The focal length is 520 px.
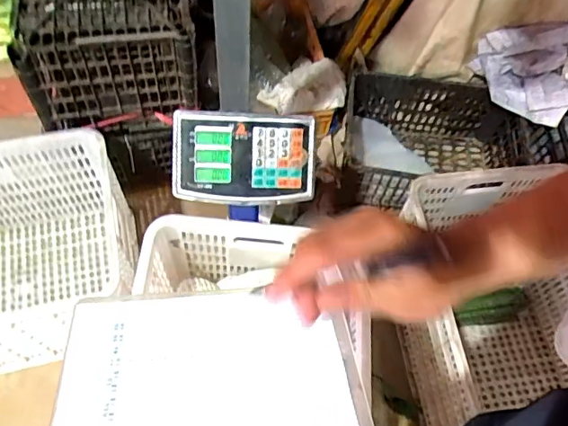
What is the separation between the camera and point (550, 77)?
1308 millimetres

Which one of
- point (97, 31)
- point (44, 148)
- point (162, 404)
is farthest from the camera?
point (44, 148)

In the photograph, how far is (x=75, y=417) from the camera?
35.7cm

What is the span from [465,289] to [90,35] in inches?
35.41

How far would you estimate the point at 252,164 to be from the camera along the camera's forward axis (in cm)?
83.4

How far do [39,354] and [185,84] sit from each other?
69.4 cm

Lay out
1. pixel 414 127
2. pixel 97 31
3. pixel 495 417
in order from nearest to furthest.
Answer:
pixel 495 417 < pixel 97 31 < pixel 414 127

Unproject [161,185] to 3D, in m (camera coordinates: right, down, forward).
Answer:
(-0.334, -0.075, 1.402)

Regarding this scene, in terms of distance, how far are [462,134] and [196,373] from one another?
4.385 feet

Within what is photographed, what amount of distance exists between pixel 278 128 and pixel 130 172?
2.103 feet

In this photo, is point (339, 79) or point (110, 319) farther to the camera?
point (339, 79)

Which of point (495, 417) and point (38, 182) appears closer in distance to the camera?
point (495, 417)

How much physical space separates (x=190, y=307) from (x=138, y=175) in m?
0.992

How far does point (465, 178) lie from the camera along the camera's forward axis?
113.9 cm

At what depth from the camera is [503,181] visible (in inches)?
45.67

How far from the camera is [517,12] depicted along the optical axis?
1.293 metres

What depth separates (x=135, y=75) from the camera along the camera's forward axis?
1.079 metres

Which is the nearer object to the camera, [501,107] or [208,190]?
[208,190]

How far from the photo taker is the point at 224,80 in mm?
912

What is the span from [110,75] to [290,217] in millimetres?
561

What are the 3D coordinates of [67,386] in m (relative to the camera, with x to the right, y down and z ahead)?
(-0.158, 0.127, 0.377)

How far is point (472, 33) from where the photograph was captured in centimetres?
130.3

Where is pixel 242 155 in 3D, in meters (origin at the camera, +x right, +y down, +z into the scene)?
(-0.067, -0.092, 0.832)
